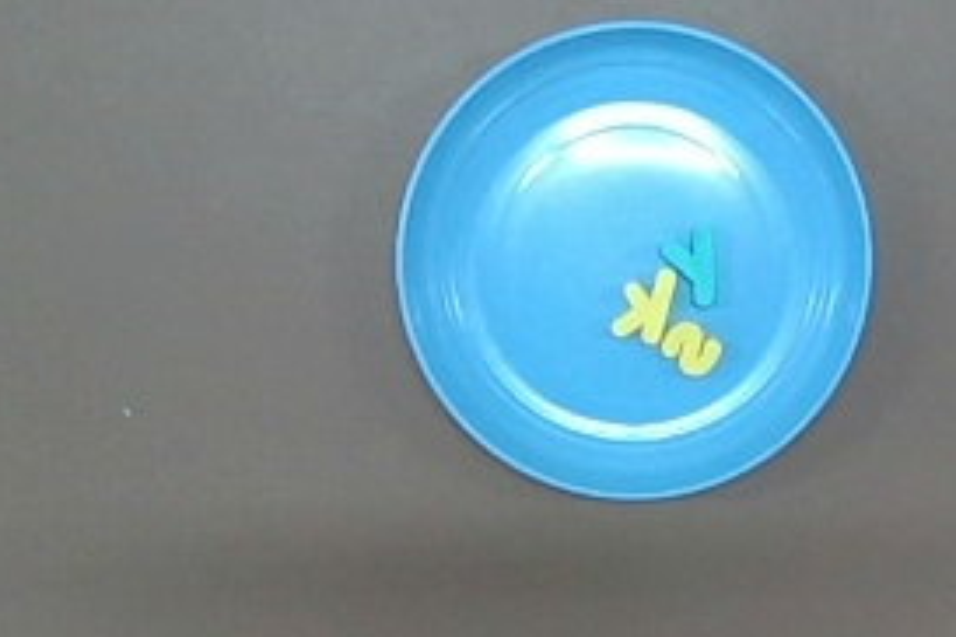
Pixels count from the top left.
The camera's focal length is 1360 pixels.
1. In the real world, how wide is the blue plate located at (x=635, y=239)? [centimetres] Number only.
19.8
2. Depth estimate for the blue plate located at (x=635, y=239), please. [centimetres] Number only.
58.0
